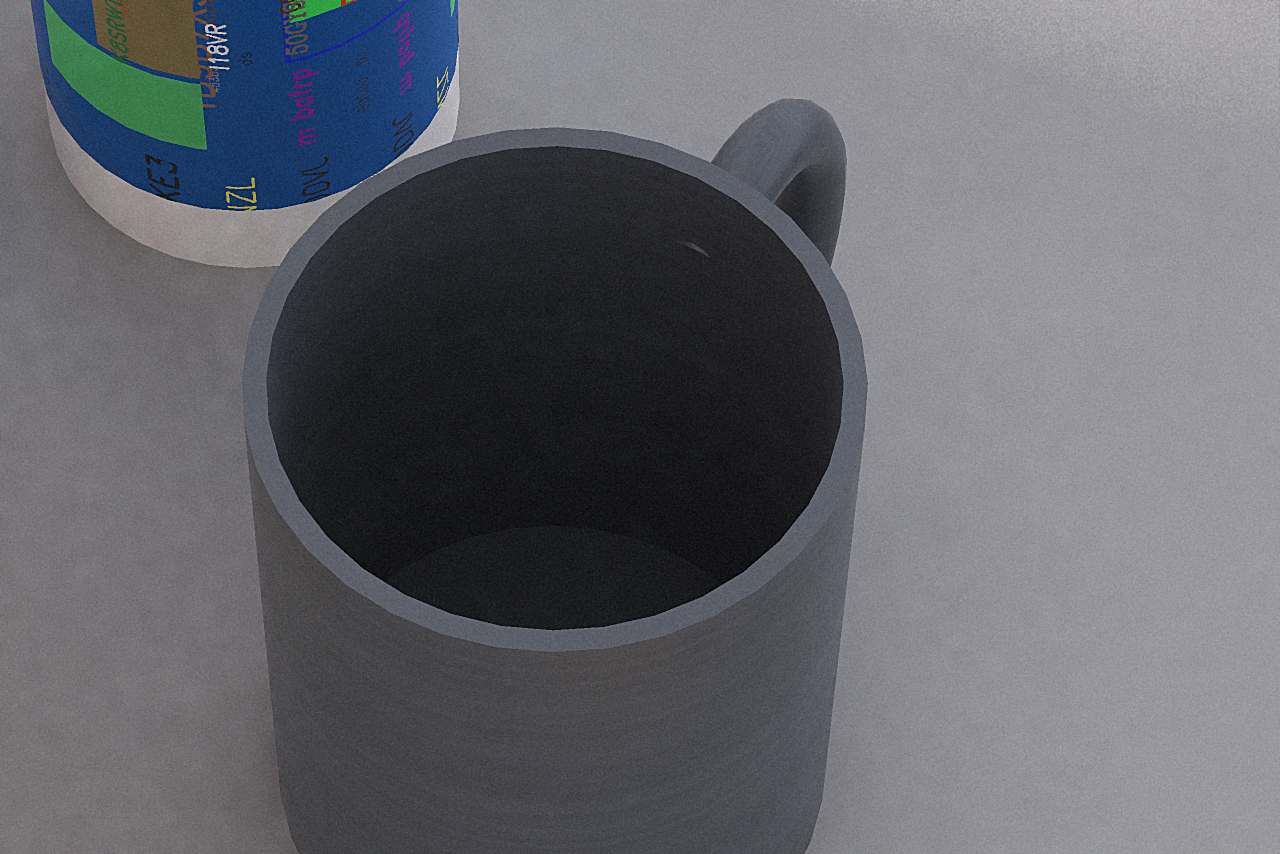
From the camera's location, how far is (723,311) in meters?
0.606

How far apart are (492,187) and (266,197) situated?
0.307 feet

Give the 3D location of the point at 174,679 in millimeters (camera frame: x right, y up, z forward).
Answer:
(-67, -36, 657)

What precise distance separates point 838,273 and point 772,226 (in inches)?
4.55

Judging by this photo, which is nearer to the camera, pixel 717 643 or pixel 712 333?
pixel 717 643

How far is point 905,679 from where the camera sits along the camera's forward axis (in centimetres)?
65.9

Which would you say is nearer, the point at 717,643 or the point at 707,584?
the point at 717,643

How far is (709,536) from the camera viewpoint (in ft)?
2.148

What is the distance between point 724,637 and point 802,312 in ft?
0.166

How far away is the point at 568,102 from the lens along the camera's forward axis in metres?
0.713

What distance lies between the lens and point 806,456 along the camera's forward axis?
0.608m

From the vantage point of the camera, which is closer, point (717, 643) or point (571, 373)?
point (717, 643)

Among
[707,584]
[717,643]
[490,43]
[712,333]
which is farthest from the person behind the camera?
[490,43]

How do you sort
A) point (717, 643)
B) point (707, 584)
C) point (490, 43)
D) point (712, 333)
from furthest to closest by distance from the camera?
point (490, 43), point (707, 584), point (712, 333), point (717, 643)

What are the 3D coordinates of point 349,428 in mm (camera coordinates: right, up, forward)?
(-39, 0, 620)

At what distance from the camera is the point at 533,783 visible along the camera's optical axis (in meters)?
0.577

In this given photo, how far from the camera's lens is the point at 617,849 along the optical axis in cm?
59.4

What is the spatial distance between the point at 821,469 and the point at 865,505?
7.5 centimetres

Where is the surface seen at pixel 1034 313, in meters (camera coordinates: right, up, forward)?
(0.060, 0.017, 0.694)

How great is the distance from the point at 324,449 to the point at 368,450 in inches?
0.55

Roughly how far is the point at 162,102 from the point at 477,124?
65mm

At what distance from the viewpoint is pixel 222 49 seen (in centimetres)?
64.9

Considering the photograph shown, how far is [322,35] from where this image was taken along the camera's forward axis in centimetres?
65.2
